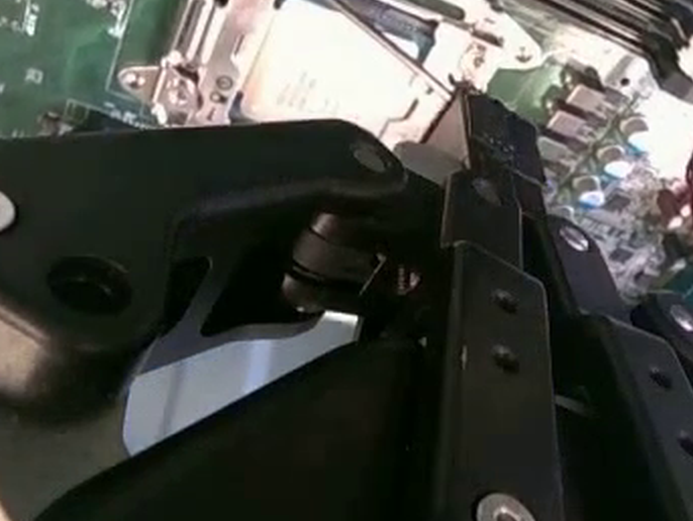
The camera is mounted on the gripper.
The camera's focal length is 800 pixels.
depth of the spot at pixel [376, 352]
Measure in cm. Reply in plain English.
The spot at pixel [376, 352] is at a depth of 8.8 centimetres.
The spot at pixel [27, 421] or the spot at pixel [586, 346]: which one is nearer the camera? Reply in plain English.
Looking at the spot at pixel [27, 421] and the spot at pixel [586, 346], what sits nearer the lens is the spot at pixel [27, 421].
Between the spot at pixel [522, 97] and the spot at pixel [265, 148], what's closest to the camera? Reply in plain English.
Depth-wise, of the spot at pixel [522, 97] and the spot at pixel [265, 148], the nearer is the spot at pixel [265, 148].
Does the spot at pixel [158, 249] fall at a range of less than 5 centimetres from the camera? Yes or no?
No
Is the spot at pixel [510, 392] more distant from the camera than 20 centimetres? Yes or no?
No
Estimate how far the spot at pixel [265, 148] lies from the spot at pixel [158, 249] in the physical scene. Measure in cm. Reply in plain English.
In the real scene, the spot at pixel [158, 249] and the spot at pixel [265, 148] are separated by 2.7 centimetres, point to point.
